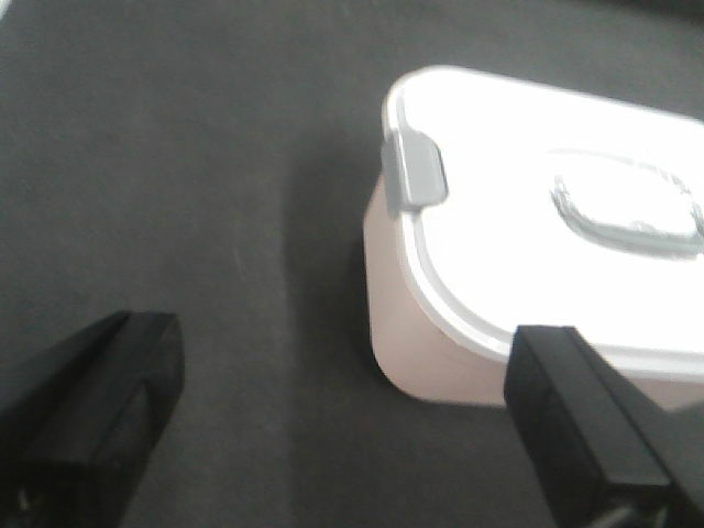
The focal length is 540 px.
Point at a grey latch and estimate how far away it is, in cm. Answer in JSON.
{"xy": [411, 162], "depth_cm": 34.6}
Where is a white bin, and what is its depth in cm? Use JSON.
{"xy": [531, 204], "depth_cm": 35.7}
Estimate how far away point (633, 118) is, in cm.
43.6
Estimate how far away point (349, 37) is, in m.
0.718
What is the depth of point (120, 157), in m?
0.488
